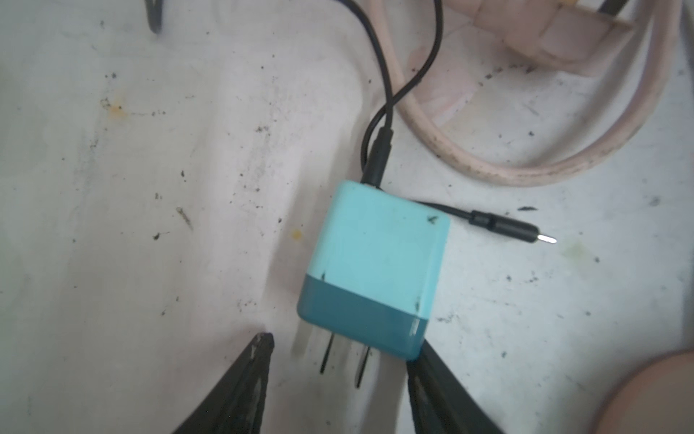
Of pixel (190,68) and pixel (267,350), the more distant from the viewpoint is pixel (190,68).
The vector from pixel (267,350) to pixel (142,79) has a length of 128 mm.
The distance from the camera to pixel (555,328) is 97 mm.
